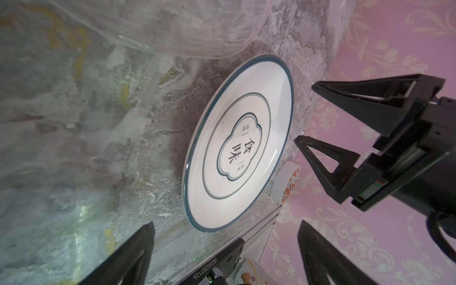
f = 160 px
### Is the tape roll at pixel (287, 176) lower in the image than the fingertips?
No

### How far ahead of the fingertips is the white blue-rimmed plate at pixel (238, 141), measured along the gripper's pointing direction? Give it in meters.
0.092 m

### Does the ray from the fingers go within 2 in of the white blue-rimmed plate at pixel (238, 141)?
Yes

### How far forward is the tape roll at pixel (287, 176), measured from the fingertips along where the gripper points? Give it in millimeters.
198 mm

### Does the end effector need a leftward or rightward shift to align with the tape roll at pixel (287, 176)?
Right

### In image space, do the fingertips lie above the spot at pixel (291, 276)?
Yes

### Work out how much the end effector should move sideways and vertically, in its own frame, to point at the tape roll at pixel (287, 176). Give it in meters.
Right by 0.129 m, down by 0.122 m

